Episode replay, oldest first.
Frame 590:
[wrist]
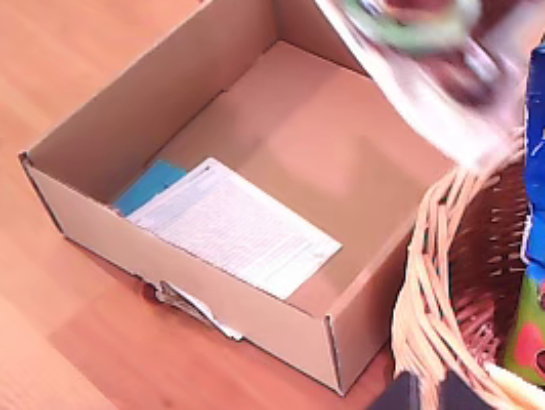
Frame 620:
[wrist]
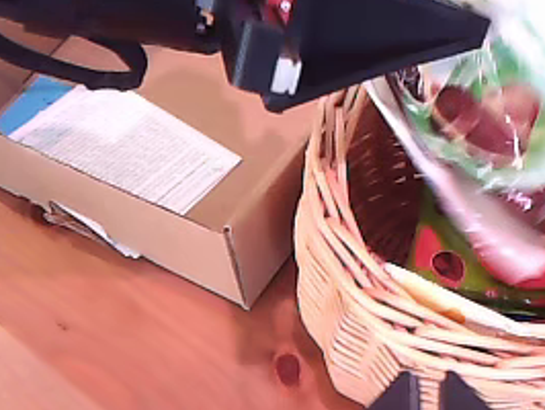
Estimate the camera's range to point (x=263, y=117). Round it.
Looks like 52 cm.
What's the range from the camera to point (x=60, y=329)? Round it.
Its depth is about 47 cm.
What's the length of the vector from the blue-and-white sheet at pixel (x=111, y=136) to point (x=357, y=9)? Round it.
It comes to 27 cm.
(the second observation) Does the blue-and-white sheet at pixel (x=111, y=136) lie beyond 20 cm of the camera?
yes
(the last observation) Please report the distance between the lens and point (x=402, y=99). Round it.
That's 32 cm.
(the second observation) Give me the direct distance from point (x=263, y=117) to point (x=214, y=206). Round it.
roughly 6 cm
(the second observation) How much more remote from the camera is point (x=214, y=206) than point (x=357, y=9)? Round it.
Just about 21 cm.
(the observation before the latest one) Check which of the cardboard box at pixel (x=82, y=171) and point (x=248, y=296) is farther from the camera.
The cardboard box at pixel (x=82, y=171) is the farther one.
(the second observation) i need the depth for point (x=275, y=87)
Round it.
Estimated at 28 cm.
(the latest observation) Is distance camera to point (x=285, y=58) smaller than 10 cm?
no
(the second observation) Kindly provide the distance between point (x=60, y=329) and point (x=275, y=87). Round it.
That's roughly 23 cm.
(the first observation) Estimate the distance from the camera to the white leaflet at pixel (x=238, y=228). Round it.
Around 53 cm.
